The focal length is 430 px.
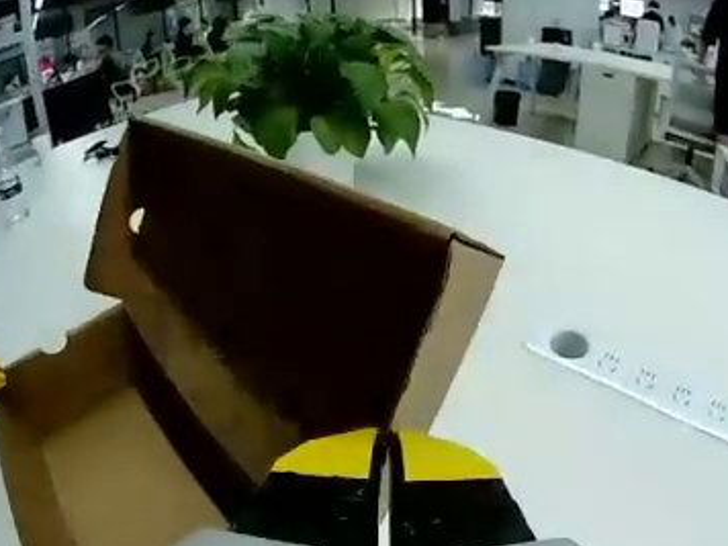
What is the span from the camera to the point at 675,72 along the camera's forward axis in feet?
6.591

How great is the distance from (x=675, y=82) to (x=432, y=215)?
259.7cm

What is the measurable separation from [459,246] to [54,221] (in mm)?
880

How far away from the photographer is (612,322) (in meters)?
0.407

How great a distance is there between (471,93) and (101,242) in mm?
4739

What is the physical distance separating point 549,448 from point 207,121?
1.255 metres

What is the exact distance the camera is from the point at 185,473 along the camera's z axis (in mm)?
296

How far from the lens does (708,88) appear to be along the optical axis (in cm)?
188.2

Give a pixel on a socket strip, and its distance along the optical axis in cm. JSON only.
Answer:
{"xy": [661, 385], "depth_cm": 32.8}

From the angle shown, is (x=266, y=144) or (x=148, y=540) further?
(x=266, y=144)

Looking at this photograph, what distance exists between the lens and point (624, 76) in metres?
2.273

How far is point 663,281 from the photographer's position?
1.485 ft

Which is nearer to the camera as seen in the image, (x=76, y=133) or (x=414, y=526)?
(x=414, y=526)

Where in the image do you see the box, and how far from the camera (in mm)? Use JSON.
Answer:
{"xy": [150, 399], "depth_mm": 356}

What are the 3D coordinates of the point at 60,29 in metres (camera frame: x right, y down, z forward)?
(-4.481, -3.338, 4.358)

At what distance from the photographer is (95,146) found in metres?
1.094

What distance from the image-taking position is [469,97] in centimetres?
435.6

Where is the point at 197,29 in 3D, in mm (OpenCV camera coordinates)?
(-2499, -3481, 5259)

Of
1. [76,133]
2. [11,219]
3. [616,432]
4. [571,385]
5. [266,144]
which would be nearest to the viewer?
[616,432]
